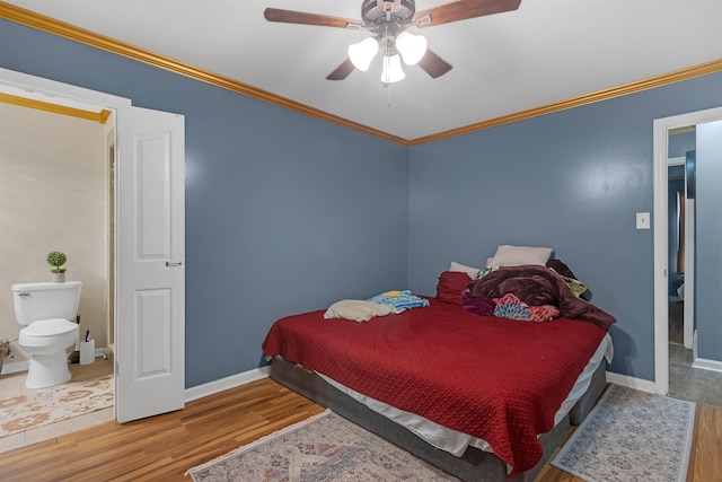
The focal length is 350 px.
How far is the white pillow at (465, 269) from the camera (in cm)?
370.2
